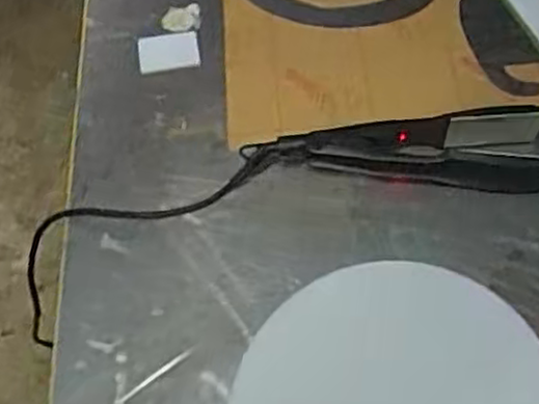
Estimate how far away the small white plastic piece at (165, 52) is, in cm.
84.2
